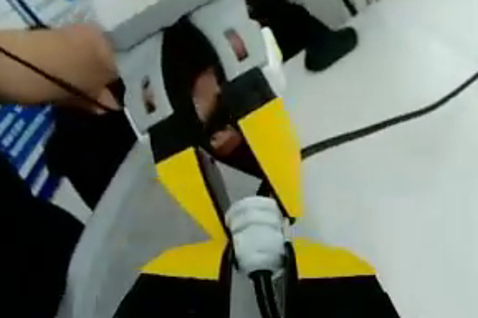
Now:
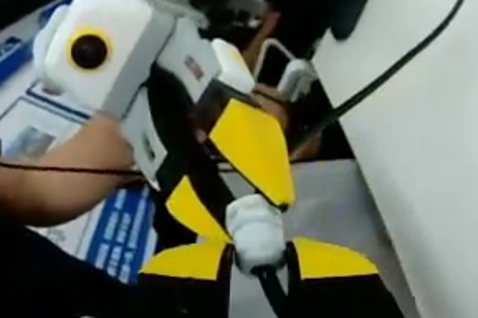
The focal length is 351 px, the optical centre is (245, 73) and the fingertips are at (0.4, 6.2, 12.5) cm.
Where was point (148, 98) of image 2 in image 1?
[162, 45]
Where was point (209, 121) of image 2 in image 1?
[243, 108]
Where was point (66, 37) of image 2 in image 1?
out of view
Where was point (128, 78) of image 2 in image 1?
[153, 16]
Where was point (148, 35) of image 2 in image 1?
out of view
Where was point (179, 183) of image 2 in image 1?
[178, 153]
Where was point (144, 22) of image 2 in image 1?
out of view
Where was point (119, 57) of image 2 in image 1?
out of view
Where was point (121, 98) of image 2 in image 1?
[136, 31]
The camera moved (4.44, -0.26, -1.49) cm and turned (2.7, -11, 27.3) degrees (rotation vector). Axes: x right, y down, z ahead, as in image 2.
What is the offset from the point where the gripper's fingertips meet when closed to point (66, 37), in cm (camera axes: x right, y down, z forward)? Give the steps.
Match in image 1: out of view, so can't triangulate
Estimated depth: about 17.7 cm
Right of the camera: about -10.0 cm
Down from the camera: about -2.0 cm
Offset = (right, down, depth) - fingertips = (-10.0, -2.0, 17.7) - (0.4, 6.2, 12.5) = (-10.4, -8.2, 5.2) cm
Between the fingers? no
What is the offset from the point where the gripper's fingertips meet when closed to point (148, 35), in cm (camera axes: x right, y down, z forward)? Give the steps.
Match in image 1: out of view, so can't triangulate
Estimated depth: about 19.7 cm
Right of the camera: about -5.6 cm
Down from the camera: about -2.2 cm
Offset = (right, down, depth) - fingertips = (-5.6, -2.2, 19.7) - (0.4, 6.2, 12.5) = (-6.0, -8.4, 7.2) cm
Between the fingers? no
